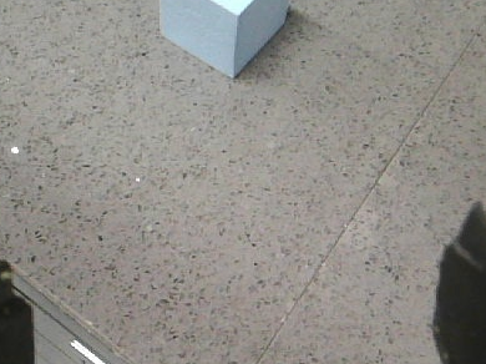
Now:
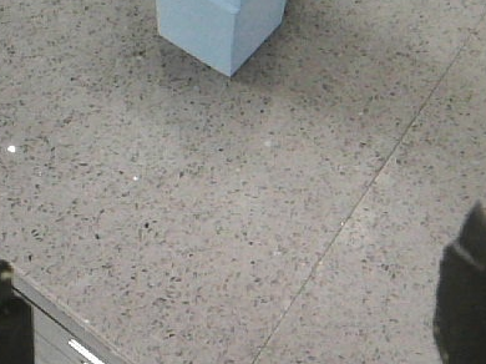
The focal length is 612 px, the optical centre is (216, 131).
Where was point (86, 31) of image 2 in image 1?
[89, 32]
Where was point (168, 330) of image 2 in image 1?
[172, 332]
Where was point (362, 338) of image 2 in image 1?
[365, 340]
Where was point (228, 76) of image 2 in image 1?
[231, 77]
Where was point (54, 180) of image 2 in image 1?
[57, 181]
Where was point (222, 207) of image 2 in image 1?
[225, 209]
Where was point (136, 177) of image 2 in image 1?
[139, 179]
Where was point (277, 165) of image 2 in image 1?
[280, 166]
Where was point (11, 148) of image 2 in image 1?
[14, 150]
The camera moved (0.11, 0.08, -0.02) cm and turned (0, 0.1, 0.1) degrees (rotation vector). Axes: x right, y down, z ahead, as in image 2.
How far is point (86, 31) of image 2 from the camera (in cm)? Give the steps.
Match in image 1: (89, 32)
Lens distortion: small
Corrected for the turn = (89, 32) rotated by (0, -0.1, -0.1) degrees = (88, 32)
Disparity in x = 88 − 86 = 2 px, too small to triangulate
Depth by eye ≈ 40.3 cm
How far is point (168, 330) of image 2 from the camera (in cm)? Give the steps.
Match in image 1: (172, 332)
Lens distortion: small
Corrected for the turn = (172, 332) rotated by (0, -0.1, -0.1) degrees = (171, 332)
Disparity in x = 171 − 168 = 3 px, too small to triangulate
Depth by eye ≈ 30.1 cm
